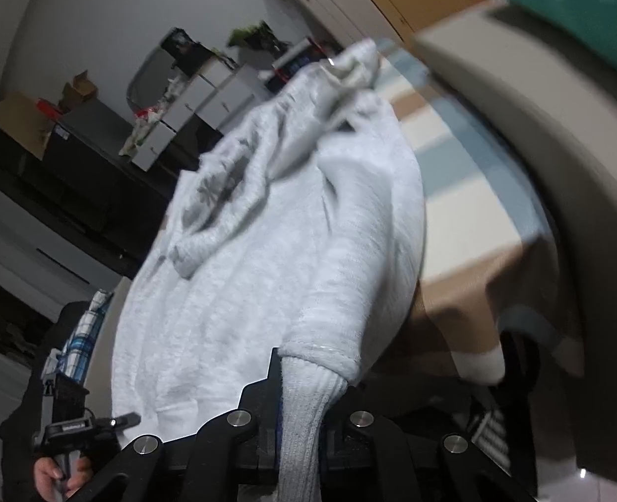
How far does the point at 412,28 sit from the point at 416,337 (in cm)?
217.7

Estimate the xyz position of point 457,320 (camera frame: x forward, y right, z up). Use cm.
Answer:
(13.5, 7.3, -3.2)

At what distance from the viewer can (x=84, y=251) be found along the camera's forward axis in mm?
2409

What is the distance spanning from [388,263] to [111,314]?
583mm

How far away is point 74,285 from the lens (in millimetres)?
2557

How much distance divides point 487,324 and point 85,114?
8.319 feet

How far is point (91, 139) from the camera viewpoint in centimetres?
164.3

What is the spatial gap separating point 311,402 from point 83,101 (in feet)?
8.627

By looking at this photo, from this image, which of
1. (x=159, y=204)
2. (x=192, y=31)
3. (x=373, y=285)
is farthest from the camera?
(x=159, y=204)

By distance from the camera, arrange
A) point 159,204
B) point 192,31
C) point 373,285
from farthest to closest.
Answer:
point 159,204 → point 192,31 → point 373,285

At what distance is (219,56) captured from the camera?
1472mm

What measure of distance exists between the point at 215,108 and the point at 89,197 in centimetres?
129.4

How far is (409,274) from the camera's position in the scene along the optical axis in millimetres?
147

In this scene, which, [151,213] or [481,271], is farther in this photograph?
[151,213]

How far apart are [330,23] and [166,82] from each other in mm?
1216

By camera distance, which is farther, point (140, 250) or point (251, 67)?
point (140, 250)

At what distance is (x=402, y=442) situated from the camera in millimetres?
67

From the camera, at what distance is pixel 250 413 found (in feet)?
0.260

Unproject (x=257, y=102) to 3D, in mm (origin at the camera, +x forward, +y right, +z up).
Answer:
(1566, -280, 841)

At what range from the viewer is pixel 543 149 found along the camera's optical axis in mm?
102

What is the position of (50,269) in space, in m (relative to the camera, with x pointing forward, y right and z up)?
(2.376, -2.704, -0.121)

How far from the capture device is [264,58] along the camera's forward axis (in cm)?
163.5

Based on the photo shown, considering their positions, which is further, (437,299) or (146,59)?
(146,59)
